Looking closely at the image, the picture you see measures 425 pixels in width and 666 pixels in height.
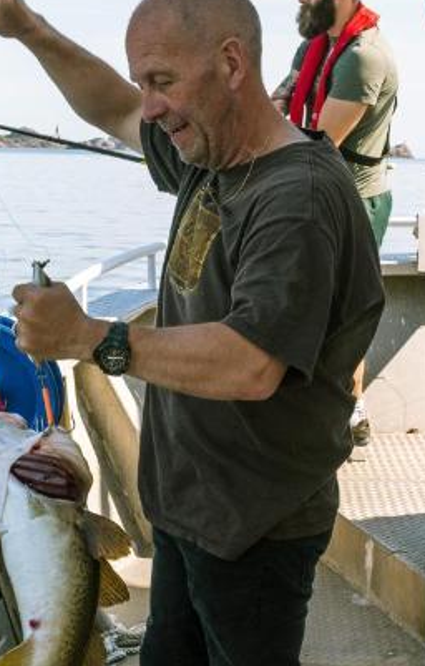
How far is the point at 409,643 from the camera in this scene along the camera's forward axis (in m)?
4.70

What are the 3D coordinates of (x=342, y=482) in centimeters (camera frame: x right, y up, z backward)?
(69, -79, -623)

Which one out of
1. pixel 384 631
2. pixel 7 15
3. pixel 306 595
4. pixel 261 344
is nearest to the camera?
pixel 261 344

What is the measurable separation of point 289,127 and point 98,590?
115cm

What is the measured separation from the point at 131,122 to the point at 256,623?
145 centimetres

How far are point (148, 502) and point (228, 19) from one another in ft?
3.61

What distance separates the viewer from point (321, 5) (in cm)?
558

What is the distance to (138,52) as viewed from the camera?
254 cm

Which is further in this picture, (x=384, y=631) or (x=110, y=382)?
(x=110, y=382)

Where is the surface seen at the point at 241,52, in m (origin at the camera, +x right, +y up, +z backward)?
(0.06, 0.58, -2.54)

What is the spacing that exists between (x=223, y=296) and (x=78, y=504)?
59 cm

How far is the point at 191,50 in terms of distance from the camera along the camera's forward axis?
250 centimetres

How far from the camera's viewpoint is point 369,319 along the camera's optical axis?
2.58 meters

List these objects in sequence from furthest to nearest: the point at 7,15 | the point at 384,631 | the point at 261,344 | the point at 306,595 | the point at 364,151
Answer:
the point at 364,151
the point at 384,631
the point at 7,15
the point at 306,595
the point at 261,344

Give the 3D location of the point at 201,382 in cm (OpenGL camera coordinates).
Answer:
(-2, -10, -227)

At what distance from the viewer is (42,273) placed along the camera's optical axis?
8.17ft

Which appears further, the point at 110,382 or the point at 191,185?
the point at 110,382

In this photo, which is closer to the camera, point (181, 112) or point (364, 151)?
point (181, 112)

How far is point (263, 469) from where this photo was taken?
8.39ft

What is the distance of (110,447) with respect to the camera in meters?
5.95

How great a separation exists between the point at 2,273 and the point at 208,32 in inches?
628

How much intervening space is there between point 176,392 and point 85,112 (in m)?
1.14

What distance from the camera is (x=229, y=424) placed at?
8.37 feet
